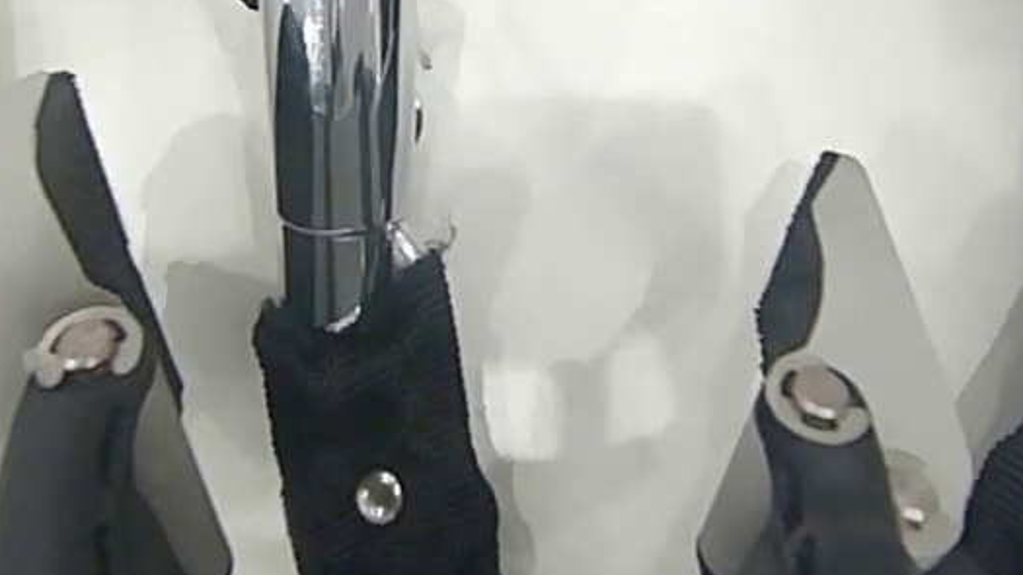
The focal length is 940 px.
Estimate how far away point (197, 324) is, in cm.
14.4
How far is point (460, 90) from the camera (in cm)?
14.9
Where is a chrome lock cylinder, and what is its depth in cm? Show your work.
Location: (341, 114)
Endpoints: (271, 127), (417, 127)
Size in pixels = 417 − 271 = 146 px
Real size ≈ 1.8 cm
Distance from the camera = focal length × real size ÷ size in pixels = 940 × 1.8 ÷ 146 = 11.6 cm
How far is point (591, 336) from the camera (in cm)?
14.0
